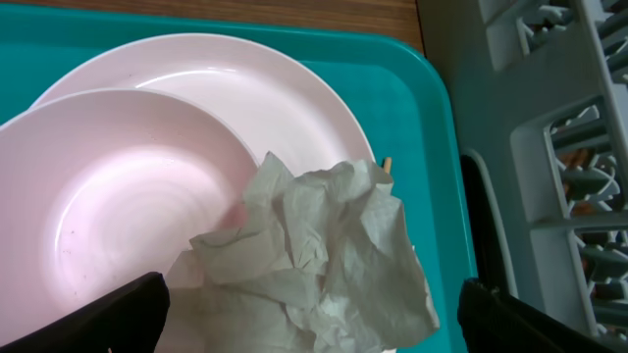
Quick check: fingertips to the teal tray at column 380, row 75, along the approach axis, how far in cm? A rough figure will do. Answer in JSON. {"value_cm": 16}
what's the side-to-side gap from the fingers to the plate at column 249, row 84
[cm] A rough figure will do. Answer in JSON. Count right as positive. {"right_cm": -4}
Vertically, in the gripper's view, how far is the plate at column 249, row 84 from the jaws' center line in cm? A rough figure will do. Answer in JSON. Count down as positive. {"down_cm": -4}
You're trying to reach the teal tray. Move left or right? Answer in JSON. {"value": "right"}
